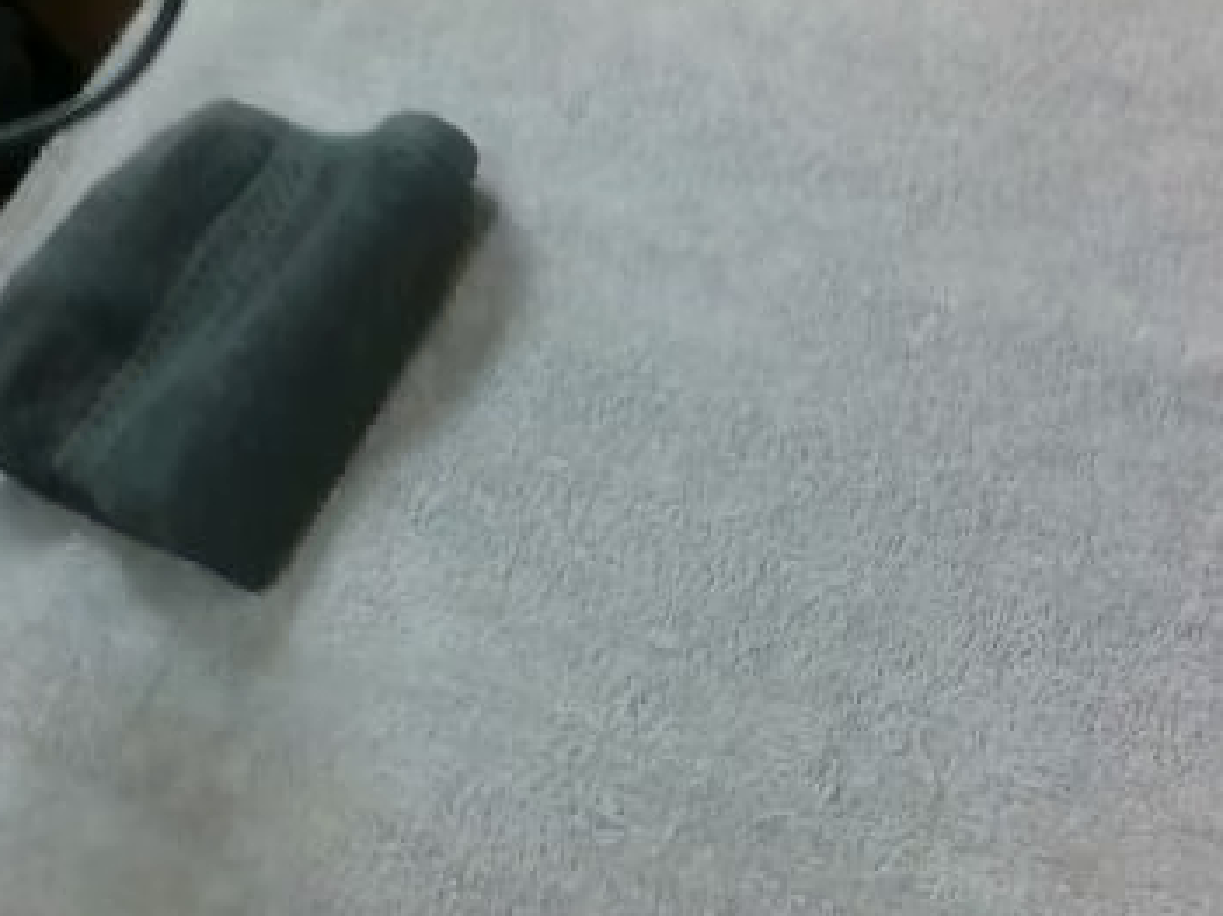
Which horizontal direction must the folded towel @ (217, 329) itself travel to be centred in the picture? -> right
Is the folded towel @ (217, 329) small enough across to fit between gripper fingers set to 30 centimeters? -> yes
